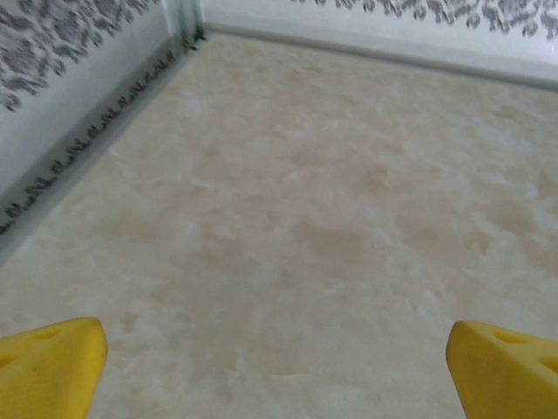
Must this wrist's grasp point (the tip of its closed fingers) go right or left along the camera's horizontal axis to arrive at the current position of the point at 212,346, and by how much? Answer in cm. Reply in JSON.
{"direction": "left", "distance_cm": 3.8}

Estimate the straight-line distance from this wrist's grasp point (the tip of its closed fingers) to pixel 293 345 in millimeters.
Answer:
127

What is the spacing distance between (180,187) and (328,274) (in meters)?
0.14

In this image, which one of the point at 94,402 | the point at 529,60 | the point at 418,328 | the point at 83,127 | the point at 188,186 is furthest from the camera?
the point at 529,60

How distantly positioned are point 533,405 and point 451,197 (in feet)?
0.80

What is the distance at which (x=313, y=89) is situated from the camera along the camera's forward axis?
14.77 inches

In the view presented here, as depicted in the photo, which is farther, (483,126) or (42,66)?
(483,126)

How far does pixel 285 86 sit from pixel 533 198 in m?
0.26

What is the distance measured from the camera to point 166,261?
0.24 metres

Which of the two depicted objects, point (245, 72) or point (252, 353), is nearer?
point (252, 353)

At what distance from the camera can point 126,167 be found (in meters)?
0.30

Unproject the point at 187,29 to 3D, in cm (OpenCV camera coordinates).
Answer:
(-12.0, -25.7, 47.9)

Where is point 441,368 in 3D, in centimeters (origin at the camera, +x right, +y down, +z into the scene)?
(10.2, 9.4, 20.5)

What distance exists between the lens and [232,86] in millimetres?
378

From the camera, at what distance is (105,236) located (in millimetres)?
258

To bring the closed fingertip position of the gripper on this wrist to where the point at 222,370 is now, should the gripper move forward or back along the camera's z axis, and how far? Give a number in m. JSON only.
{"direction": "forward", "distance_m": 0.108}

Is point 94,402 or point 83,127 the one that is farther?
point 83,127

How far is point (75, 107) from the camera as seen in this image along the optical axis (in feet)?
1.15

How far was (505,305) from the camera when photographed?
0.23 meters

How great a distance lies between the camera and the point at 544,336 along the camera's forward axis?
215mm

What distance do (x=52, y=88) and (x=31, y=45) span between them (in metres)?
0.04

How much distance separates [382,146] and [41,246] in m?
0.30

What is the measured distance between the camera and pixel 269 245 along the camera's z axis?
0.834 ft

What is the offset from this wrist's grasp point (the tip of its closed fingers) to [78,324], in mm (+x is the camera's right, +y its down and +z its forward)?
(-49, -6, -9)

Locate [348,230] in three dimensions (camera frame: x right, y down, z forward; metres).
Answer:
(0.057, 0.013, 0.263)

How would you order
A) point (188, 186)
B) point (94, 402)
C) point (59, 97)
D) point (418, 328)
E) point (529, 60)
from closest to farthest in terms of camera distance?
1. point (94, 402)
2. point (418, 328)
3. point (188, 186)
4. point (59, 97)
5. point (529, 60)

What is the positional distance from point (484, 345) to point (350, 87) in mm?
345
